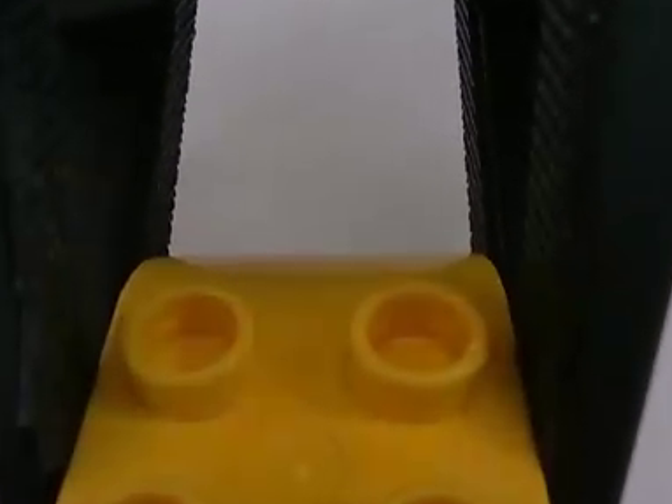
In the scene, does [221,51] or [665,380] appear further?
[221,51]

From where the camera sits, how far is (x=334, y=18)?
21.5 cm

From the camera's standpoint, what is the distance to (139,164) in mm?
76

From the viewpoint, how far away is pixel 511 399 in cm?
6.0

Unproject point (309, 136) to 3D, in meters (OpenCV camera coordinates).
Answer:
(-0.007, -0.028, 0.173)

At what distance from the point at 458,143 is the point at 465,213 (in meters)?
0.025

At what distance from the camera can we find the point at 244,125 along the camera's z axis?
0.579ft

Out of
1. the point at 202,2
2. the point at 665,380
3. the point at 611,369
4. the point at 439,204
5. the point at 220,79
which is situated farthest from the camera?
the point at 202,2

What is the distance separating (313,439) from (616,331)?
0.028m

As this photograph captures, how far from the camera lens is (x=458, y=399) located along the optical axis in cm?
6.2

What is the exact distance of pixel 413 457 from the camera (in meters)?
0.060

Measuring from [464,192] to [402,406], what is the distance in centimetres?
10.3

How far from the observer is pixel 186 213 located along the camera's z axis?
6.04 inches

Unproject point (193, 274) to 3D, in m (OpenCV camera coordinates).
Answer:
(-0.016, 0.003, 0.075)

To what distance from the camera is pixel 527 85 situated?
7.8 cm

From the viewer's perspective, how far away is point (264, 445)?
2.38 inches

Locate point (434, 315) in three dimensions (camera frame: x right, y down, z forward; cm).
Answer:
(0.9, 0.6, 6.6)

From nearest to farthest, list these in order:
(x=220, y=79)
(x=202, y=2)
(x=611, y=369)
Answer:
(x=611, y=369) → (x=220, y=79) → (x=202, y=2)

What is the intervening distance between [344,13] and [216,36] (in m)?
0.040

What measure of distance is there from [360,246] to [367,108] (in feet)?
0.166

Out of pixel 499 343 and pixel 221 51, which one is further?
pixel 221 51

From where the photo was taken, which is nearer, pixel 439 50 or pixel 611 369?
pixel 611 369
